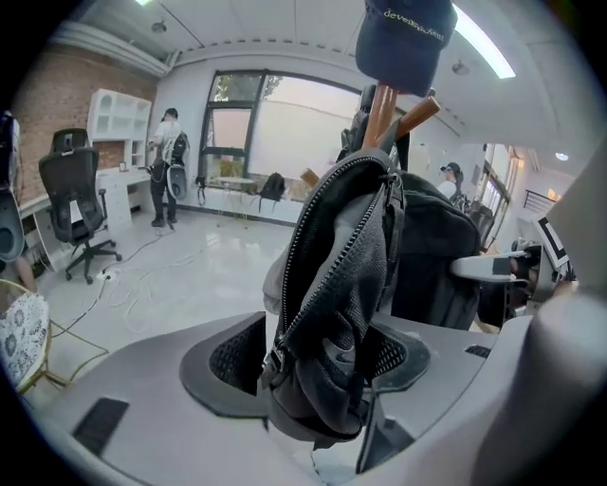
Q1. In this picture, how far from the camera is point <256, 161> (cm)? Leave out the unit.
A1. 211.4

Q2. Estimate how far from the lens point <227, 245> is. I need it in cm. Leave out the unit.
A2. 151.3

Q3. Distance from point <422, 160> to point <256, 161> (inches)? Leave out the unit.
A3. 102.7

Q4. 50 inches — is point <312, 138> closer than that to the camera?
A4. no

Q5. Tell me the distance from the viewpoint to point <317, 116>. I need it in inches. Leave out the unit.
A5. 74.1

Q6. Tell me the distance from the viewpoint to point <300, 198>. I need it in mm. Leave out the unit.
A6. 2391

